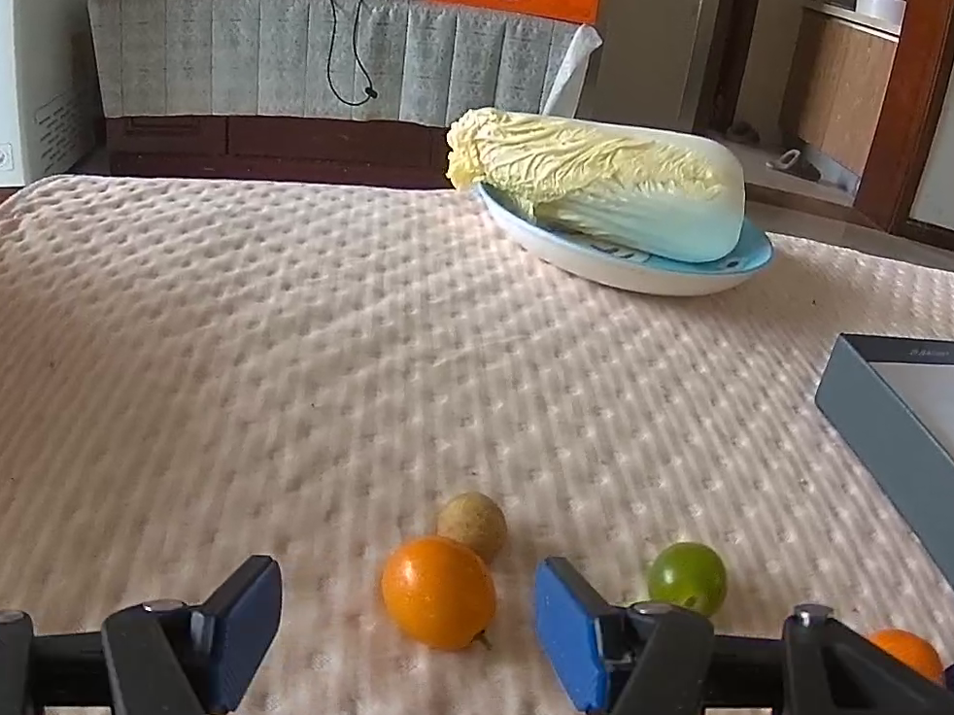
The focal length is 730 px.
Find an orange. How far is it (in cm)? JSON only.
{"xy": [435, 585], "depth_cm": 19.7}
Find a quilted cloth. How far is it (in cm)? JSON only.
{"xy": [176, 46], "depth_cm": 152.2}
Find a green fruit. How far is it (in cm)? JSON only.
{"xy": [689, 576], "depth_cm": 21.2}
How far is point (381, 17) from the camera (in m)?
1.501
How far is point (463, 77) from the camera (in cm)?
159.4
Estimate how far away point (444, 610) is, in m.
0.196
